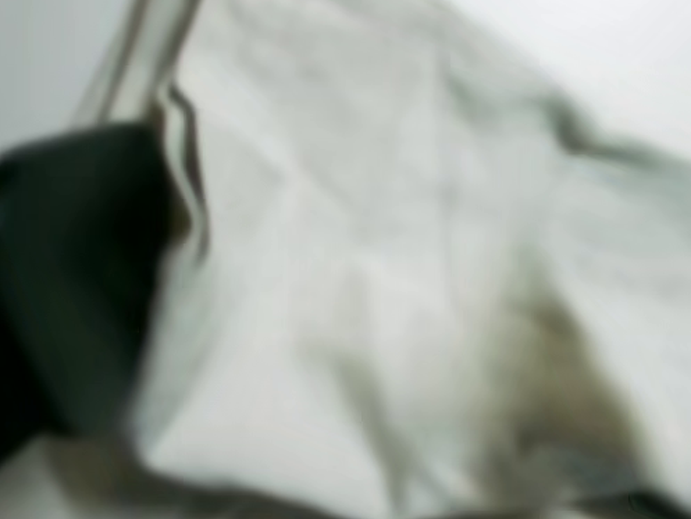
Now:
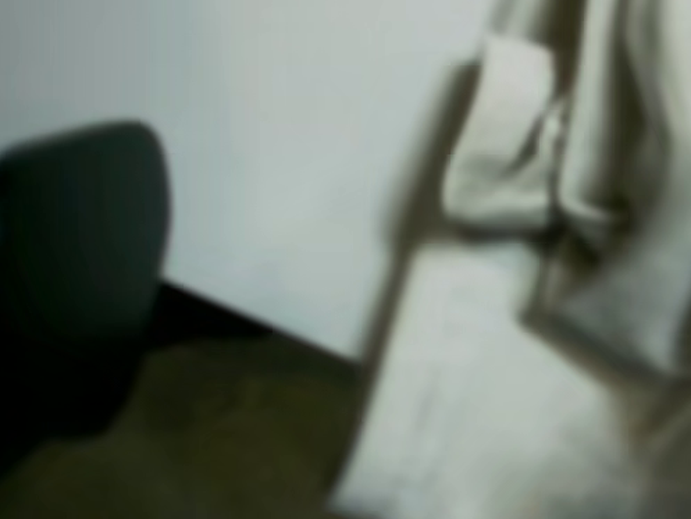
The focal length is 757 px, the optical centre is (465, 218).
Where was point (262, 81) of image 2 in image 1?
out of view
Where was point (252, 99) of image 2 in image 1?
out of view
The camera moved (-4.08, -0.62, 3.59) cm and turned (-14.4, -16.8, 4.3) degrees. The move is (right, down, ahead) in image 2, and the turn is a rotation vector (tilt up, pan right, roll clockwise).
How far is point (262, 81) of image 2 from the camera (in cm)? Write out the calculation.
In image 1: out of view, so can't triangulate
Estimated depth ≈ 12.9 cm
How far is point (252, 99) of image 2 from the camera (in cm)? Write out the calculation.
In image 1: out of view, so can't triangulate
Estimated depth ≈ 12.9 cm
